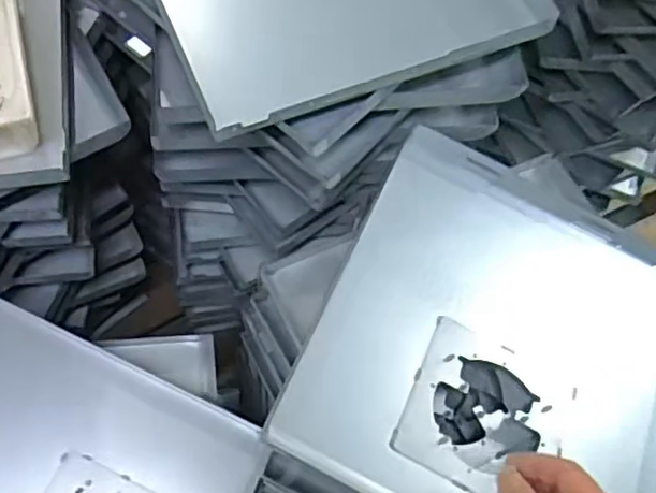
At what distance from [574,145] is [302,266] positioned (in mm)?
725

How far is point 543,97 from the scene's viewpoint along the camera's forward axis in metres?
1.19

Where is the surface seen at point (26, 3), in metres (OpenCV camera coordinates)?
(-0.300, -0.241, 0.666)

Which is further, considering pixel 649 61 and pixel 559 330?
pixel 649 61

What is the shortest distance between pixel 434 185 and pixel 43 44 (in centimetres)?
39.9

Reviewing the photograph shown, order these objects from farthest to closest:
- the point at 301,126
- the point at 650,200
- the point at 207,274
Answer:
the point at 650,200 → the point at 207,274 → the point at 301,126

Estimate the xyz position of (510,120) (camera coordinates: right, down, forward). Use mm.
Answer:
(309, -220, 1279)

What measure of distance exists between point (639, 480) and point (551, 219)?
0.784 feet

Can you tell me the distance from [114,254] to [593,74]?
0.76 metres

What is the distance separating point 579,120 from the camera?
1.17 metres

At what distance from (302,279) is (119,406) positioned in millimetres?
228

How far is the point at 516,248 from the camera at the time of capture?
2.287ft

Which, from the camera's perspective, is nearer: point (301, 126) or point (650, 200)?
point (301, 126)

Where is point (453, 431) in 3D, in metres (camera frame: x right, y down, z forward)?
(0.114, 0.173, 0.691)

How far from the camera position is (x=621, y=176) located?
4.237ft

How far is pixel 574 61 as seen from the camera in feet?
3.68

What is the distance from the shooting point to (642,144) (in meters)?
1.20

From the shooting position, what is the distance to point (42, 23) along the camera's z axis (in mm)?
658

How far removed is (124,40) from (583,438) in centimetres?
60.0

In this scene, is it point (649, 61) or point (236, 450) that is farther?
point (649, 61)

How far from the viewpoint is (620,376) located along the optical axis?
0.67 m

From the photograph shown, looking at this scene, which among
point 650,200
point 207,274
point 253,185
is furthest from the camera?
point 650,200

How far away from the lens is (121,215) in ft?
2.90
